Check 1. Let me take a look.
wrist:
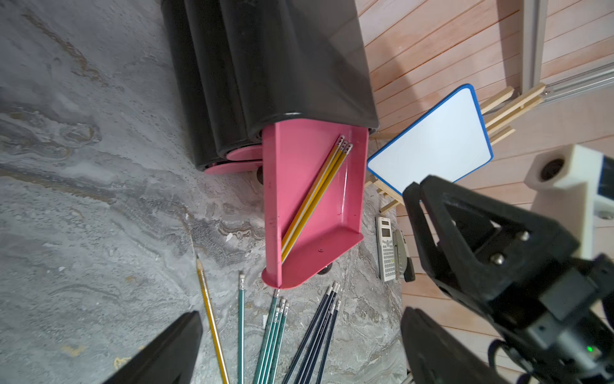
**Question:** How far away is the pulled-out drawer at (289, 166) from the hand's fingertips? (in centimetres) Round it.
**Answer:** The pulled-out drawer at (289, 166) is 16 centimeters away.

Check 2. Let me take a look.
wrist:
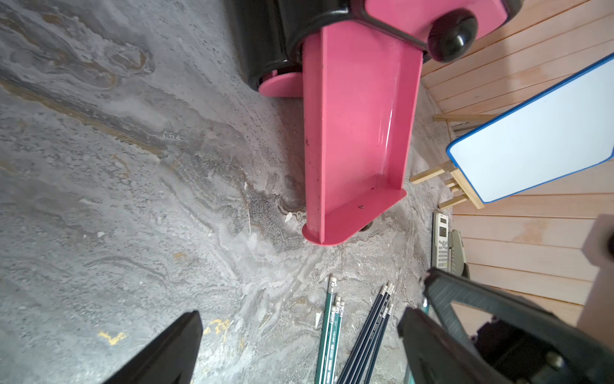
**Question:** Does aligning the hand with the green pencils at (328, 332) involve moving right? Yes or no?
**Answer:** Yes.

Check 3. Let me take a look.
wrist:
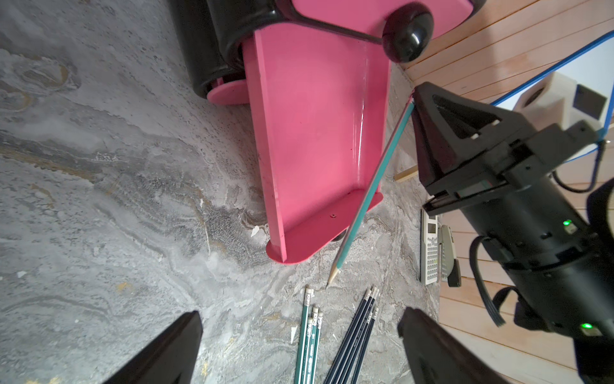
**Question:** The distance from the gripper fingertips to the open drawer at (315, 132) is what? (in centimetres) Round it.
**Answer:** Close to 17 centimeters.

